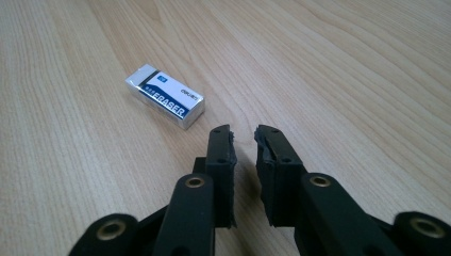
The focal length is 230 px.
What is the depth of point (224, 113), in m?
0.128
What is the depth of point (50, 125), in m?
0.121
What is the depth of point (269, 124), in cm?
12.5
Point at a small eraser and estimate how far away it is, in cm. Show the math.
Pixel: (155, 88)
Opposite edges: (134, 73), (198, 116)
Size in the image = √((198 - 134)² + (116 - 73)²) = 77 px
Physical size ≈ 4.3 cm
Distance from the camera = focal length × physical size / size in the image = 230 × 4.3 / 77 = 12.8 cm
